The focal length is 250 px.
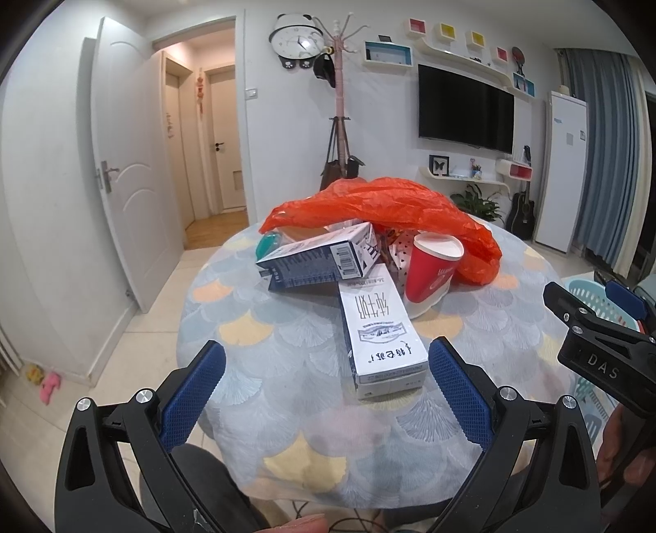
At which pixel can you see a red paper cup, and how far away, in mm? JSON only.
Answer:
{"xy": [429, 272], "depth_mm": 220}

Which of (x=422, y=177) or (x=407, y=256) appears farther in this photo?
(x=422, y=177)

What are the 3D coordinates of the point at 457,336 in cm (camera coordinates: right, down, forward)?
(14.0, 7.1, 24.1)

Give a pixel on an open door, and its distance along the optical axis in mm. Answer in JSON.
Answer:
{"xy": [131, 165], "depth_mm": 1234}

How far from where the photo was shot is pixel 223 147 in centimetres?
288.5

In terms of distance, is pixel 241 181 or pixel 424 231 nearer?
pixel 424 231

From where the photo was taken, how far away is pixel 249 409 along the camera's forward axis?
17.5cm

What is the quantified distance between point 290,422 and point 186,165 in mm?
3445

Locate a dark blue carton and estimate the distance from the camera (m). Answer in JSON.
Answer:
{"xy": [318, 260], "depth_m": 0.248}

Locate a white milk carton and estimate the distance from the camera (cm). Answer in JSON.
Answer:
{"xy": [379, 328], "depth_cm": 19.9}

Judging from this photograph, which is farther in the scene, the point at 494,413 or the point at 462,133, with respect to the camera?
the point at 462,133

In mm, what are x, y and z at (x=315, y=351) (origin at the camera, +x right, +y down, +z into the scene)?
(-12, 75, 230)

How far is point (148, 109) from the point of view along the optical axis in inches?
52.00

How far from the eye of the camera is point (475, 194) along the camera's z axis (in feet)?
6.208

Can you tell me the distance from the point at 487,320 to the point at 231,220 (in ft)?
9.887

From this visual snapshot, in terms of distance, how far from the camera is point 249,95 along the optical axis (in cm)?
142.5

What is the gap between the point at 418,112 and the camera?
1.585m

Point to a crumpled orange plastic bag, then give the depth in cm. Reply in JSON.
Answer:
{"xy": [393, 209], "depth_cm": 24.5}

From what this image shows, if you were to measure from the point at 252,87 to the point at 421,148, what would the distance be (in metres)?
1.375

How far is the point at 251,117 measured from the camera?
1.518 meters

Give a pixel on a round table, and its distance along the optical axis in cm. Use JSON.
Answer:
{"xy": [287, 414], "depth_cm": 17.1}

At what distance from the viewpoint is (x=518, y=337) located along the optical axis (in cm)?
22.4

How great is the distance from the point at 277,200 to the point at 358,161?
0.690 meters
